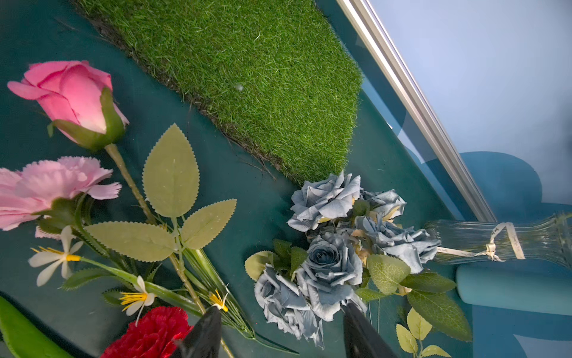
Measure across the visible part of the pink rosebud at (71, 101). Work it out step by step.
Real size ≈ 4.8 cm
Endpoints: (52, 124), (98, 69)
Size in the image = √((98 - 52)² + (124 - 69)²) = 72 px
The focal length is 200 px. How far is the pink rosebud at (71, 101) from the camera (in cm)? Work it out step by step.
Depth = focal length × real size / size in the image = 200 × 4.8 / 72 = 13.3 cm
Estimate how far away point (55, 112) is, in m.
0.132
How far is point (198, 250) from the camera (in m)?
0.183
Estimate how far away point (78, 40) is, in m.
0.177
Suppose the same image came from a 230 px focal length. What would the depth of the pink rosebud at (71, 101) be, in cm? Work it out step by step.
Depth = focal length × real size / size in the image = 230 × 4.8 / 72 = 15.3 cm
